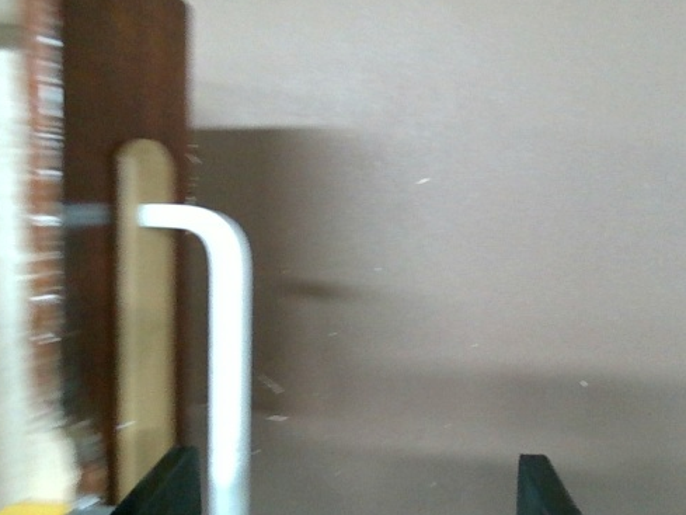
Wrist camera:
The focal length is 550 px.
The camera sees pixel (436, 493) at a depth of 12.2 inches.
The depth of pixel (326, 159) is 12.5 inches.
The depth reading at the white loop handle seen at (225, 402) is 7.1 inches.
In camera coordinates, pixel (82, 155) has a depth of 6.5 inches.
